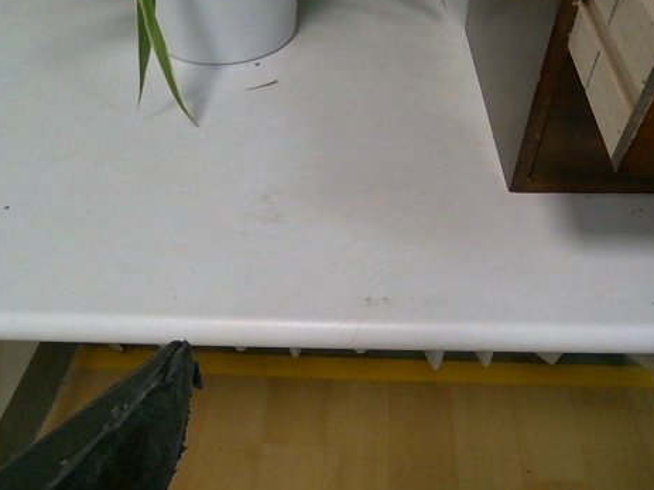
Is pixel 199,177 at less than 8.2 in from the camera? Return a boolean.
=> False
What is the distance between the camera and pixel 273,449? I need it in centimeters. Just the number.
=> 101.1
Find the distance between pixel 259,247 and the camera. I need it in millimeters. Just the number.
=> 377
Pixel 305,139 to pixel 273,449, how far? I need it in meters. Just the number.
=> 0.721
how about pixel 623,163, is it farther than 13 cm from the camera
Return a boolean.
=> True
